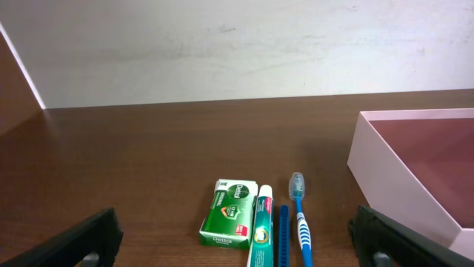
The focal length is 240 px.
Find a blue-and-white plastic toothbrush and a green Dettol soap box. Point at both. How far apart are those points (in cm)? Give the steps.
Blue-and-white plastic toothbrush: at (297, 182), depth ≈ 32.5 cm
Green Dettol soap box: at (227, 223), depth ≈ 26.7 cm
Offset across the image ≈ 9.8 cm
Depth offset = 32.5 - 26.7 = 5.8 cm
Straight-line distance = sqrt(offset across the image^2 + depth offset^2) = sqrt(9.8^2 + 5.8^2) = 11.4 cm
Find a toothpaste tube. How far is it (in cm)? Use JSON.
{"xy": [261, 254], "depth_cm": 24.8}
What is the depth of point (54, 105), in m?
0.66
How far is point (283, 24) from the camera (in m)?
0.54
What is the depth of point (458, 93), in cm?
59.0
